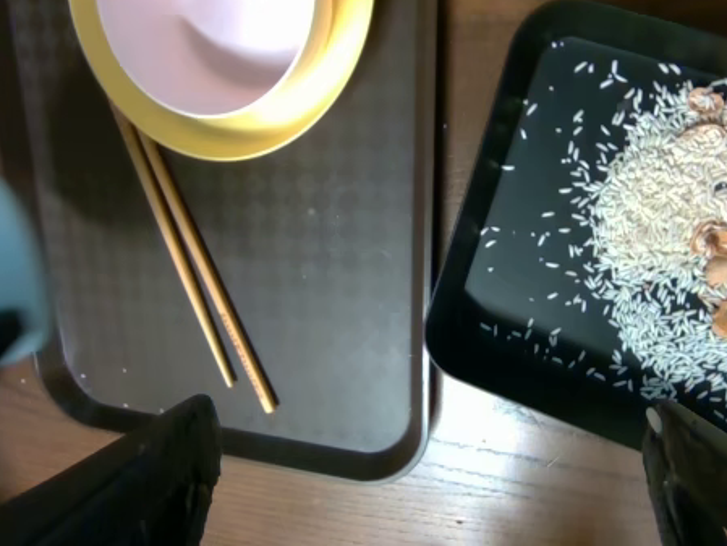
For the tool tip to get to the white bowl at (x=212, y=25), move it 0.122 metres left, 0.065 metres up and 0.248 metres forward.
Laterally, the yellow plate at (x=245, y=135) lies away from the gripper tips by 0.106 metres left.
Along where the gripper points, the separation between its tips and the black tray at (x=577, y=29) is 0.199 metres.
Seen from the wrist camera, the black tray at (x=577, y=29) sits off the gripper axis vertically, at 0.064 metres up.
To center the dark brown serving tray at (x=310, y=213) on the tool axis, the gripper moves 0.070 metres left and 0.038 metres down.
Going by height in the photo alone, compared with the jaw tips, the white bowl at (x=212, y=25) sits higher.
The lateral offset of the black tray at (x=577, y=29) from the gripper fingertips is 0.071 metres right.
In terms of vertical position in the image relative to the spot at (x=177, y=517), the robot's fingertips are further up.
